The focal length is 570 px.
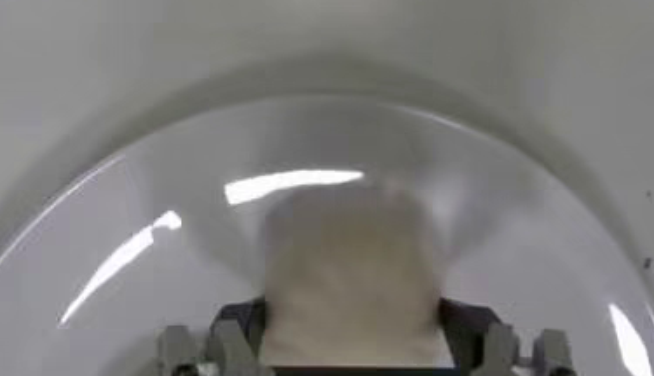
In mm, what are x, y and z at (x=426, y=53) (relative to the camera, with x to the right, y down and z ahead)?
(45, -61, 257)

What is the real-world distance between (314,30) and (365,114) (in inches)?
1.85

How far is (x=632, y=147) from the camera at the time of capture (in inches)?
10.67

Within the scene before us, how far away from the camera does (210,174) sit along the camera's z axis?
23.2cm

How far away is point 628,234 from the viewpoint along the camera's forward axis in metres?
0.27

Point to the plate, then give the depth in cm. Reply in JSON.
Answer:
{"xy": [95, 291], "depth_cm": 23.0}

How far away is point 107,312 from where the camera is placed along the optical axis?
232 mm

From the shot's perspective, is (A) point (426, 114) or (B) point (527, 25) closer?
(A) point (426, 114)

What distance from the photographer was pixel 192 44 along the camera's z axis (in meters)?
0.24

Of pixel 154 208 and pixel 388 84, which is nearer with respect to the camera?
pixel 154 208

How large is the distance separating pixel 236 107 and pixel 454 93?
0.10 m

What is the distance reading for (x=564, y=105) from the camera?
0.27m

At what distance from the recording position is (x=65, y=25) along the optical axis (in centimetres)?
23.8

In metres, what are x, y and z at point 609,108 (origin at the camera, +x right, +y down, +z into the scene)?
(0.134, -0.038, 0.269)

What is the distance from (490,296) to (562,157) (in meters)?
0.07

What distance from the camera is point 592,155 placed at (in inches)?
10.56

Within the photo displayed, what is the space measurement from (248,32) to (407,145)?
0.277 feet
